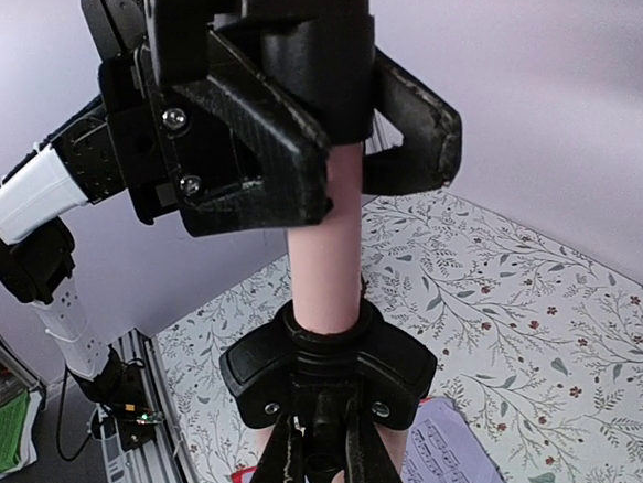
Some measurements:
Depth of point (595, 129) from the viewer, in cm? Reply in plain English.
Along the camera's viewing axis, point (595, 129) is 42.4cm out.
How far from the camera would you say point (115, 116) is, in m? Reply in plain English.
The z-distance from the camera to point (115, 116) is 0.104m.
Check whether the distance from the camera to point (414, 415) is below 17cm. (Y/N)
Y
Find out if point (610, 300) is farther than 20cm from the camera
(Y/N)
Y
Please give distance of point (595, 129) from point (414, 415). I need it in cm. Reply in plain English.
Point (595, 129) and point (414, 415) are 53.0cm apart.
